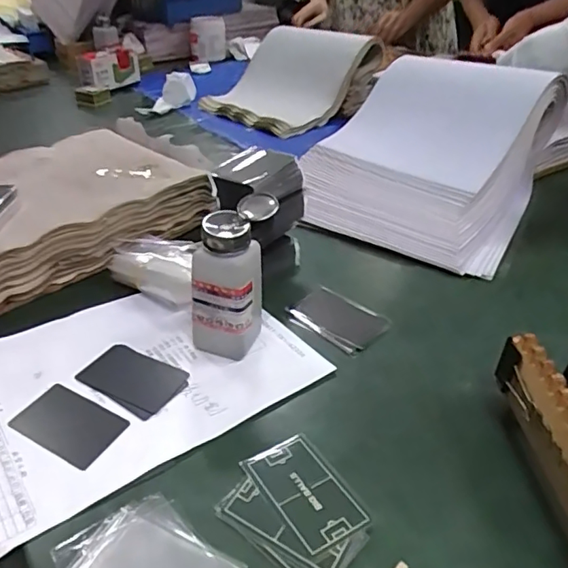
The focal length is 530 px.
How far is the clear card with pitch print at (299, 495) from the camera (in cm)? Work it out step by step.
Edge pixels: (272, 447), (343, 539)
Real size ≈ 8.2 cm
Size in the image = √((343 - 272)² + (539 - 447)²) = 116 px
Distance from the camera = focal length · real size / size in the image = 530 · 8.2 / 116 = 37.5 cm
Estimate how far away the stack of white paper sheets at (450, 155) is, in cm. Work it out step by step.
Edge pixels: (299, 159), (514, 233)
Real size ≈ 31.2 cm
Size in the image = √((514 - 299)² + (233 - 159)²) = 227 px
Distance from the camera = focal length · real size / size in the image = 530 · 31.2 / 227 = 72.8 cm
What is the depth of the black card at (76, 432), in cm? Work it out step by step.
Edge pixels: (8, 425), (129, 422)
Real size ≈ 9.8 cm
Size in the image = √((129 - 8)² + (425 - 422)²) = 121 px
Distance from the camera = focal length · real size / size in the image = 530 · 9.8 / 121 = 42.9 cm
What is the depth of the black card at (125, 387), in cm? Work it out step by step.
Edge pixels: (75, 378), (189, 375)
Real size ≈ 10.1 cm
Size in the image = √((189 - 75)² + (378 - 375)²) = 114 px
Distance from the camera = focal length · real size / size in the image = 530 · 10.1 / 114 = 47.0 cm
